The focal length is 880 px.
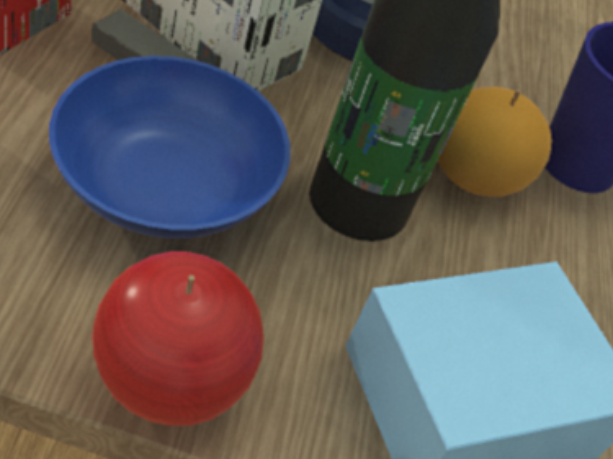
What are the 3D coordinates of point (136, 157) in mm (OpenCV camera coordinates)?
(-98, -41, 501)

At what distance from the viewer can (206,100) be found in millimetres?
520

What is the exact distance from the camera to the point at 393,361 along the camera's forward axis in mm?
410

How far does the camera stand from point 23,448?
1118mm

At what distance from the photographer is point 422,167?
467mm

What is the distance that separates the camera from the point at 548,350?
1.377 feet

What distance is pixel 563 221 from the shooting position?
0.553 metres

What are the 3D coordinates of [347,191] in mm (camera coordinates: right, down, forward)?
(22, -21, 482)

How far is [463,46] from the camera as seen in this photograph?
40.4 centimetres

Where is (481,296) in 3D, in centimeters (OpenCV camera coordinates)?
(8.1, 3.1, 43.1)

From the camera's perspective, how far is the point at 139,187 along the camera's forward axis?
1.601ft

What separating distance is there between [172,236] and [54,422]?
105 mm

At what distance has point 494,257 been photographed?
521 mm
